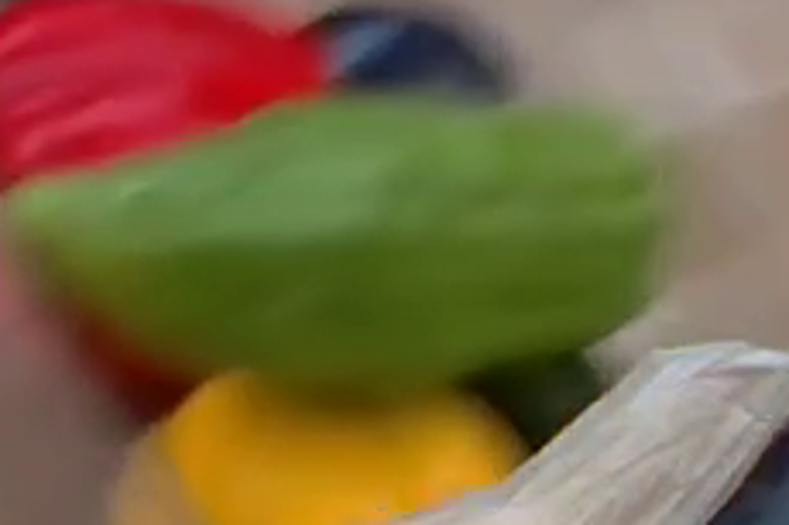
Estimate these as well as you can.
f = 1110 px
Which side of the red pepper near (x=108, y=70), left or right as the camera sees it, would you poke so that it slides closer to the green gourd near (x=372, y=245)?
left
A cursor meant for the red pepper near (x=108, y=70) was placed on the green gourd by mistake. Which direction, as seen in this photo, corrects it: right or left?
left
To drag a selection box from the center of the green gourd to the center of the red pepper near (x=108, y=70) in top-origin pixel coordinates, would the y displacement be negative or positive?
negative
